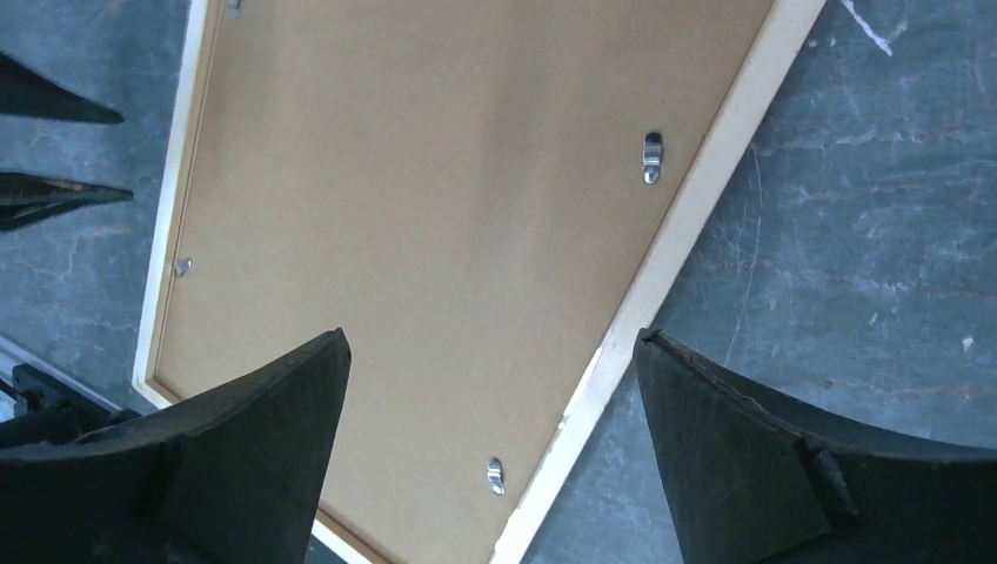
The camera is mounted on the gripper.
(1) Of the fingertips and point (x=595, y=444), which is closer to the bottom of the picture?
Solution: Point (x=595, y=444).
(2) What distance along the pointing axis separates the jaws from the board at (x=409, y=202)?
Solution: 14.5 cm.
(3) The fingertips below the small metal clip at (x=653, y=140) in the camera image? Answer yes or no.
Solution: Yes.
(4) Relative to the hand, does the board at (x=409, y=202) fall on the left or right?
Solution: Left.
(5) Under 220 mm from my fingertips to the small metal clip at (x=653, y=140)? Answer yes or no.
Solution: Yes.
